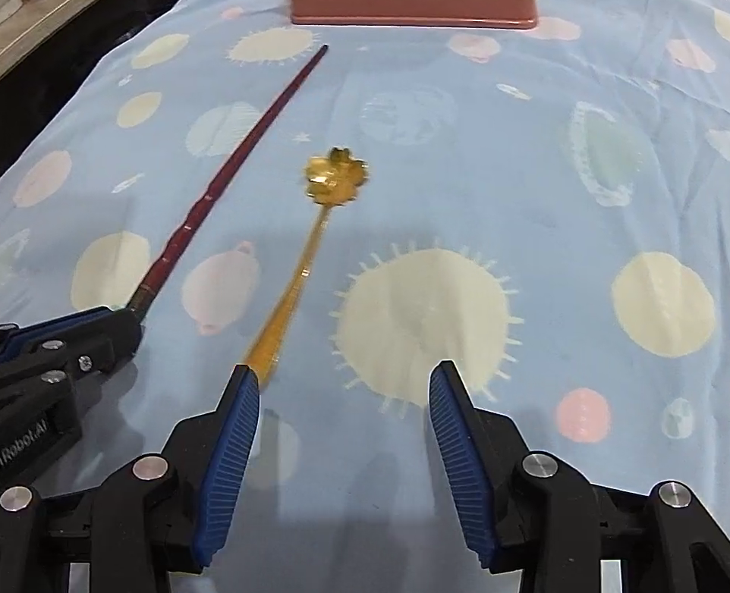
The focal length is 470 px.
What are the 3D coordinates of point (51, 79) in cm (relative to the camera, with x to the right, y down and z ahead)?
(-49.3, -33.5, 56.2)

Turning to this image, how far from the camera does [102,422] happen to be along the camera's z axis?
0.503 feet

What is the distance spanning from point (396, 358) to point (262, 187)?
0.11 m

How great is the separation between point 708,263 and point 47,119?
853 mm

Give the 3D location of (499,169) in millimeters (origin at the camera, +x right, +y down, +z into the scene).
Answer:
(60, -55, 197)

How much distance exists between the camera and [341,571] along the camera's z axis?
0.12m

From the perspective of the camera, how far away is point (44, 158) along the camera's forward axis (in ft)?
0.84

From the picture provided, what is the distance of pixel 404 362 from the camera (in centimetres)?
15.5

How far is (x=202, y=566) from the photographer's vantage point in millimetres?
67

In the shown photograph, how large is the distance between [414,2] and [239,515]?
311 mm

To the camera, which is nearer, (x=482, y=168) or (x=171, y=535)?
(x=171, y=535)

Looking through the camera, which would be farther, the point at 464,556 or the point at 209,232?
the point at 209,232

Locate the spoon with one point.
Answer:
(313, 238)

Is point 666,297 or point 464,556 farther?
point 666,297

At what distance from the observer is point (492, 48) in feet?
0.83

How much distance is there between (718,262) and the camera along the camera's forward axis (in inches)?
6.12

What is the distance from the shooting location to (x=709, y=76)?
22.3 cm

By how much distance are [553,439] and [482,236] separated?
8.3 cm
